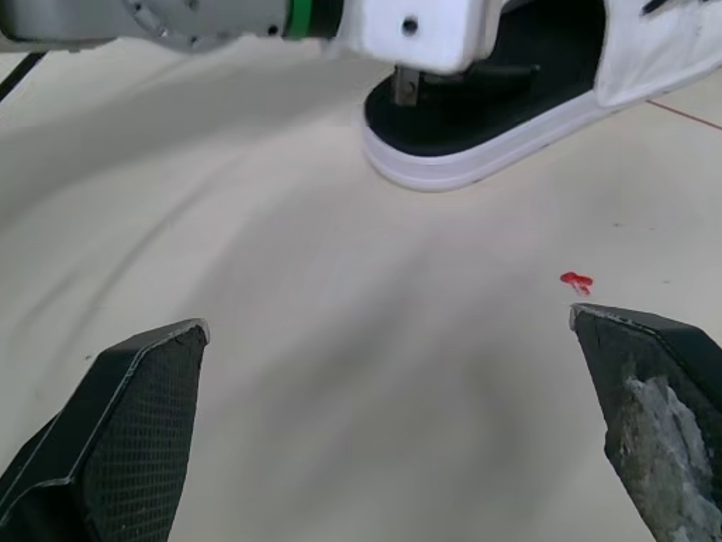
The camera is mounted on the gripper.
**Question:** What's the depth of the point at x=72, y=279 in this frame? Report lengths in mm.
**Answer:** I'd estimate 272 mm.

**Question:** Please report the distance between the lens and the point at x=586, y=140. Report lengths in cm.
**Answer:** The depth is 28.4 cm.

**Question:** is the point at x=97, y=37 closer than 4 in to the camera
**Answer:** no

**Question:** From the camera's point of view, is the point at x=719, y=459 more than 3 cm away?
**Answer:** yes

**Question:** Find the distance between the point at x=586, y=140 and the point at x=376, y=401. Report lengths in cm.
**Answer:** 17.7 cm or so.

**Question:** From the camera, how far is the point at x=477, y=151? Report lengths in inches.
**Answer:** It's about 10.7 in away.

